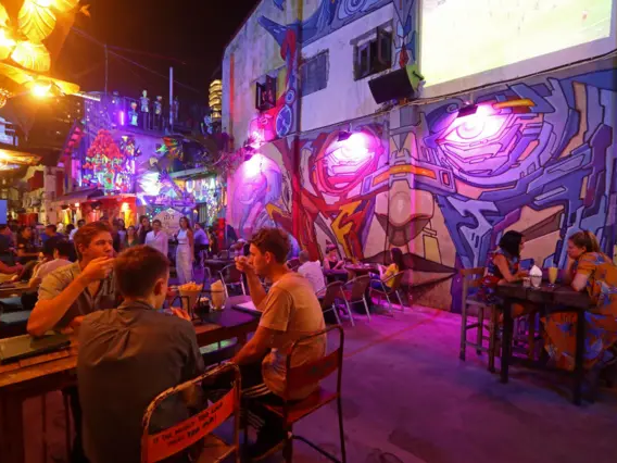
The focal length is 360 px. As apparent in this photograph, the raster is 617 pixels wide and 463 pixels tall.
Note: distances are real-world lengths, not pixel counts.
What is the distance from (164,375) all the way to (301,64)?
35.4ft

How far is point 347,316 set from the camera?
684cm

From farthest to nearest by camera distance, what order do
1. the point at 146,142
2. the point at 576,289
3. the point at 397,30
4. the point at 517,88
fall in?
the point at 146,142 > the point at 397,30 > the point at 517,88 > the point at 576,289

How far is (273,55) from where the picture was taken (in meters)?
11.9

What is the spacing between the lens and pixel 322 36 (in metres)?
10.1

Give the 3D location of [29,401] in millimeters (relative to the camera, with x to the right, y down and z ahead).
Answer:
(-2755, 1680, 3549)

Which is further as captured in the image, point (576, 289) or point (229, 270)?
point (229, 270)

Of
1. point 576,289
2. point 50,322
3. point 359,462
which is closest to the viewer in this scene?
point 50,322

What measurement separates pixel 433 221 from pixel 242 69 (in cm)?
987

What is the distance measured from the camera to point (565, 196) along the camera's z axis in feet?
19.6

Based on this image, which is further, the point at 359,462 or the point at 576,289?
the point at 576,289

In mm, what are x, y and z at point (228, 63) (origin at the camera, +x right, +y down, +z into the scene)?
(-3243, -6818, 14577)

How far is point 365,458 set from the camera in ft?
9.13

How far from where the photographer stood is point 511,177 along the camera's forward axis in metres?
6.54

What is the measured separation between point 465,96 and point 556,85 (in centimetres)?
151

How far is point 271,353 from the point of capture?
2.43 m

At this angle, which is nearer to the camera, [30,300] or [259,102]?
[30,300]

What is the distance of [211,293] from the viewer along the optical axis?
3.05 m

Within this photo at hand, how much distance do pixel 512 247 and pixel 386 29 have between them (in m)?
6.26

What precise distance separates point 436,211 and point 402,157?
1.43 meters

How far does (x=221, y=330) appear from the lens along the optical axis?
8.45ft

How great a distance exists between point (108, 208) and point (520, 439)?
795 inches

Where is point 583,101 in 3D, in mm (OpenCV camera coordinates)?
(4432, -2090, 5777)
